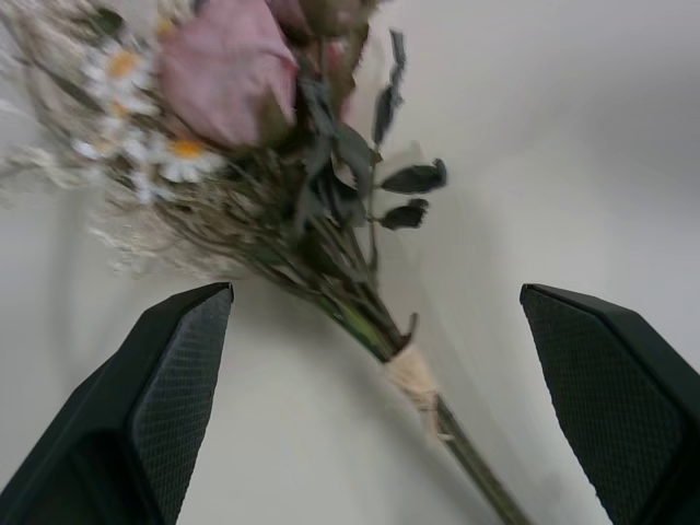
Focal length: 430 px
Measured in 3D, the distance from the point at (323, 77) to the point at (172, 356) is 11 cm.
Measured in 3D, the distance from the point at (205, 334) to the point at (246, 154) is 8 cm.
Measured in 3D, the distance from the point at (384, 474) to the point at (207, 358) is 12 cm.
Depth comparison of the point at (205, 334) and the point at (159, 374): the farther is the point at (205, 334).
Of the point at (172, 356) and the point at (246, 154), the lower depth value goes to the point at (172, 356).
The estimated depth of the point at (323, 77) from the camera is 14 cm.
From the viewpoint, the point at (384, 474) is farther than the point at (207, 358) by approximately 9 cm.
